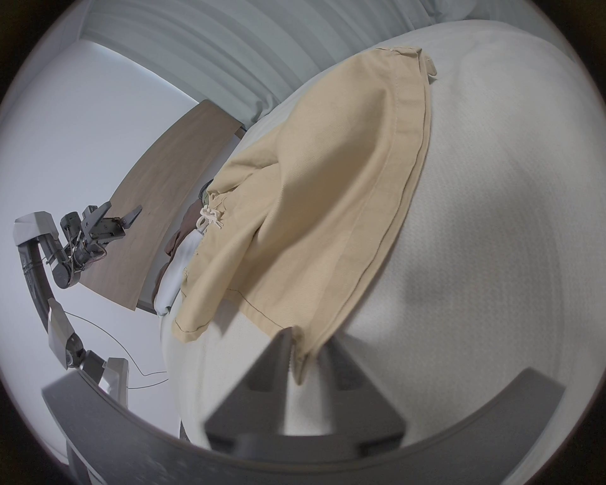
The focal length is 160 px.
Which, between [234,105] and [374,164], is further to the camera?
[234,105]

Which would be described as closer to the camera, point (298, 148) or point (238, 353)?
point (298, 148)

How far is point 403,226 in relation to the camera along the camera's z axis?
0.096 metres

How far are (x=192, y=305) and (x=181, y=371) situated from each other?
150mm

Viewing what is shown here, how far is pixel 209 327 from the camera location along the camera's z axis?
16.0 cm

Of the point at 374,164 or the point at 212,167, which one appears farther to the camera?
the point at 212,167

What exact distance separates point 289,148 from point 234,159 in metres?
0.182

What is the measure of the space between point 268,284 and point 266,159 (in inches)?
5.84

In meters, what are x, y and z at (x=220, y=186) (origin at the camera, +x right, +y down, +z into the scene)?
(-0.159, -0.110, 0.288)

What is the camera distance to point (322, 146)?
0.273ft

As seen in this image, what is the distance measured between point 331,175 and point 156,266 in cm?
102.2

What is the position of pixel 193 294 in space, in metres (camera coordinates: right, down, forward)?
(-0.109, 0.051, 0.143)

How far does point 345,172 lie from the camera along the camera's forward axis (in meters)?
0.115

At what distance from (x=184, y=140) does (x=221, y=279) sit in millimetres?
1237

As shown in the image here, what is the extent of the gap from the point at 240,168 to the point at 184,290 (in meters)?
0.241

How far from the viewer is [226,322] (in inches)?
5.65

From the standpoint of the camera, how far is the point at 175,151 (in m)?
0.801

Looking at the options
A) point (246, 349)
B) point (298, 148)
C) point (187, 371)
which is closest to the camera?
point (298, 148)

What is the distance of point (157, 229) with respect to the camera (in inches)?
28.39

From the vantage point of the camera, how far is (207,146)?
3.111 ft

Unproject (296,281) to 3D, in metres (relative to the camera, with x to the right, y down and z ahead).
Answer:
(-0.005, 0.030, 0.132)

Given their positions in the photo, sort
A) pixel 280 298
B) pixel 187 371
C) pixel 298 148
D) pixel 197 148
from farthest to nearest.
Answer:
pixel 197 148, pixel 187 371, pixel 280 298, pixel 298 148

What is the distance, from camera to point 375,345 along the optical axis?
6.2cm
